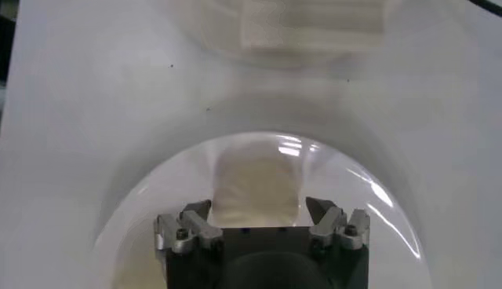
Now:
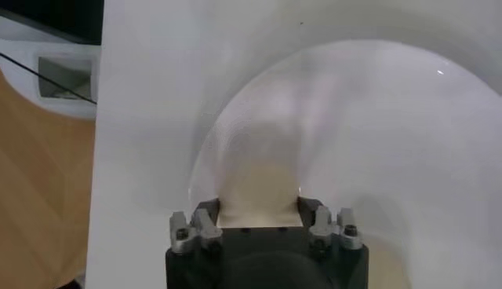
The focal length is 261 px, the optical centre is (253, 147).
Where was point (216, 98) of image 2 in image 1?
[124, 179]
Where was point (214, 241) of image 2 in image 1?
on the gripper
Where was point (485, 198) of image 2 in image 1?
[390, 269]
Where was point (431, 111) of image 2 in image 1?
[335, 186]
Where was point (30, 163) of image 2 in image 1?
out of view
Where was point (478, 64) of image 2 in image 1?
[375, 140]
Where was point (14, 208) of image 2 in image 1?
out of view
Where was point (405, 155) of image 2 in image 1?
hidden
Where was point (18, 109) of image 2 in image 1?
out of view
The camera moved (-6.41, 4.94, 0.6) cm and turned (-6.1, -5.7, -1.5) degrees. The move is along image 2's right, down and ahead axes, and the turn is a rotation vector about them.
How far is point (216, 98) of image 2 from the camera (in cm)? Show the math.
Same point in image 1: (124, 179)
Lens distortion: small
Without the rotation = (124, 179) rotated by (6.1, 5.7, 1.5) degrees = (155, 147)
Shift in x = 155 - 216 = -61 px
Pixels from centre = 155 - 253 = -98 px
Depth = (focal length * move right - pixels from centre * move ahead) / shift = (261 * (-6.41) - (-98) * 0.6) / (-61) = (-1673.01 - (-58.8)) / (-61) = -1614.21 / (-61) = 26.5 cm
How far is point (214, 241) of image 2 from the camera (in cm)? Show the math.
Same point in image 1: it moves with the camera, so can't triangulate
Estimated depth: about 14.8 cm
